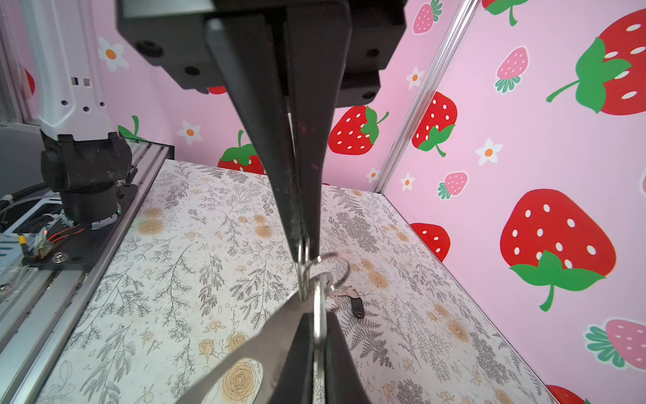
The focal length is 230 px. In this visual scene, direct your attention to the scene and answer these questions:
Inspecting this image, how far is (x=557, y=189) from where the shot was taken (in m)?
0.468

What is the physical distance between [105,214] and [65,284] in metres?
0.108

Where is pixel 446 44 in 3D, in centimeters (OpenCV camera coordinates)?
(37.6, -45.1, 69.6)

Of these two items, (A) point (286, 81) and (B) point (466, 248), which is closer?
(A) point (286, 81)

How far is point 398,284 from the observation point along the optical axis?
1.669ft

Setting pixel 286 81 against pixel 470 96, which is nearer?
pixel 286 81

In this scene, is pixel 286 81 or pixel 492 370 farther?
pixel 492 370

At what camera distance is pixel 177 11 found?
0.214 ft

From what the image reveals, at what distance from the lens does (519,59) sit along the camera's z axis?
0.548 m

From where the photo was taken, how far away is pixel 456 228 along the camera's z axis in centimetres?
64.6

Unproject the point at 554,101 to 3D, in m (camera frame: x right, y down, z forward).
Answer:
(0.488, -0.199, 0.485)

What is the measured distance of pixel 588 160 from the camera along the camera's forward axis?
43.3 centimetres

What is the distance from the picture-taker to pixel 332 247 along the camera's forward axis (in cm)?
53.1

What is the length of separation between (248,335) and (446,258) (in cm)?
57.1

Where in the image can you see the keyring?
[240, 354]

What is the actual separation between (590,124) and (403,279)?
44.9 centimetres

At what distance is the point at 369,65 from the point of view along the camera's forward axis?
0.111 meters

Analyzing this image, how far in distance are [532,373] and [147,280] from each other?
0.690 m
